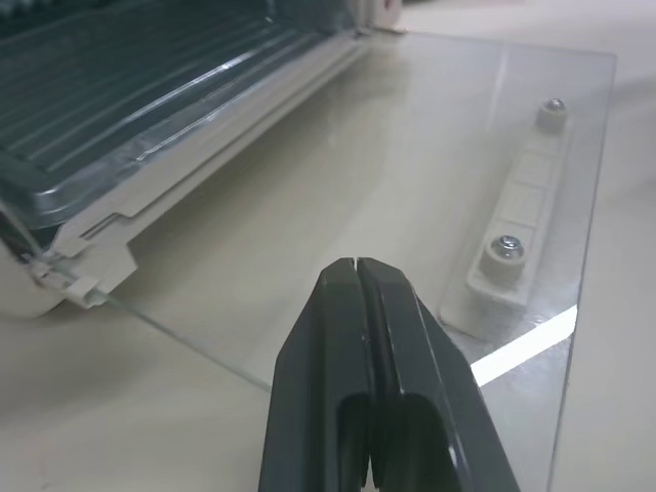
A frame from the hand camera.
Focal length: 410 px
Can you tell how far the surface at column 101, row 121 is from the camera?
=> 17.2 cm
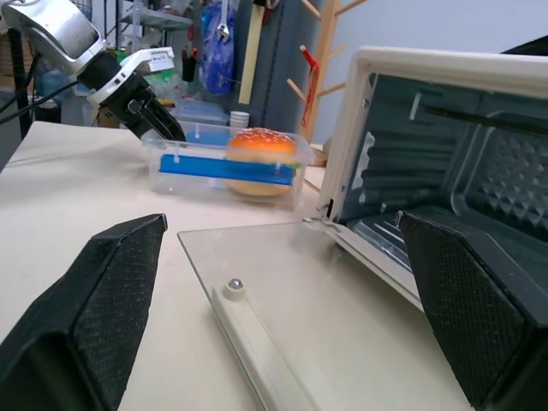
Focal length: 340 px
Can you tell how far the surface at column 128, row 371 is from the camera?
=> 7.3 cm
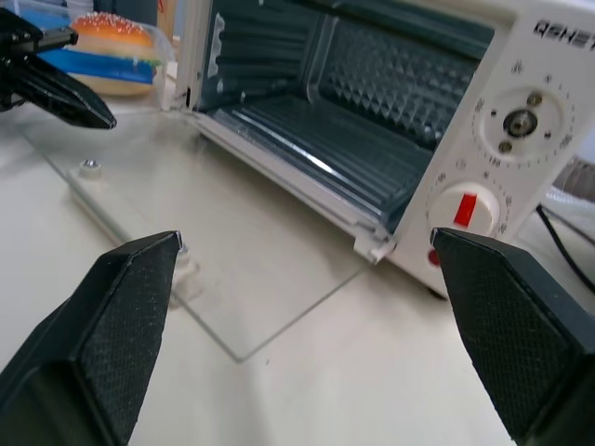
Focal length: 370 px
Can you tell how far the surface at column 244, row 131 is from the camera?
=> 35.7 cm
